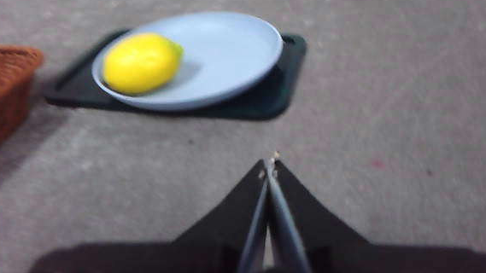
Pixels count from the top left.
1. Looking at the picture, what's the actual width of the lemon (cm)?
Around 7.9 cm.
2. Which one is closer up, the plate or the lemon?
The lemon.
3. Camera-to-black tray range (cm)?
Around 42.2 cm.
